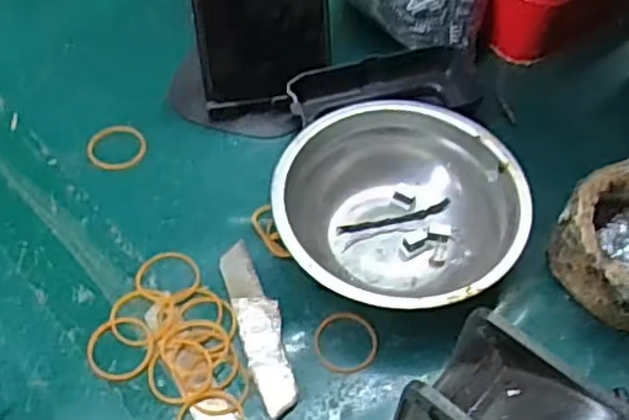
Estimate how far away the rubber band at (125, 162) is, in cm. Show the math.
Edges: (85, 148), (148, 148)
True span ≈ 3.8 cm
Span in the image = 148 − 85 = 63 px
Focal length ≈ 690 px
Depth = focal length × true span / span in the image = 690 × 3.8 / 63 = 41.6 cm
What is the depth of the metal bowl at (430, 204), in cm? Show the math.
Edges: (270, 204), (533, 204)
True span ≈ 13.8 cm
Span in the image = 533 − 270 = 263 px
Depth = focal length × true span / span in the image = 690 × 13.8 / 263 = 36.2 cm
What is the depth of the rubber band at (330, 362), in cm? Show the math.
Edges: (312, 343), (379, 343)
True span ≈ 3.4 cm
Span in the image = 379 − 312 = 67 px
Depth = focal length × true span / span in the image = 690 × 3.4 / 67 = 35.0 cm
